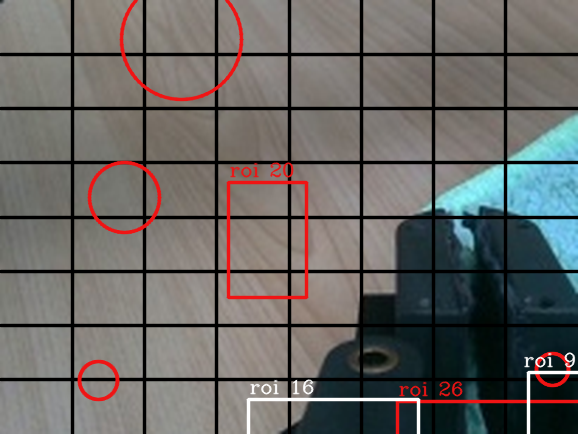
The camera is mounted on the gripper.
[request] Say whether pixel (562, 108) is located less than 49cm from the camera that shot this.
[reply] yes
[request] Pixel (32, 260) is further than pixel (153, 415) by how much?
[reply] 4.6cm
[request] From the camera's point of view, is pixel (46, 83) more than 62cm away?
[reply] no
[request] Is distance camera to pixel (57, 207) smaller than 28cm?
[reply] yes
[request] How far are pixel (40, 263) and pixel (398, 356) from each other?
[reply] 16.0cm
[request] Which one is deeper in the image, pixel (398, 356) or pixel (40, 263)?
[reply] pixel (40, 263)
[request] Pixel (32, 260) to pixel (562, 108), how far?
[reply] 17.8cm
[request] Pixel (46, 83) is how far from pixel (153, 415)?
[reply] 16.6cm
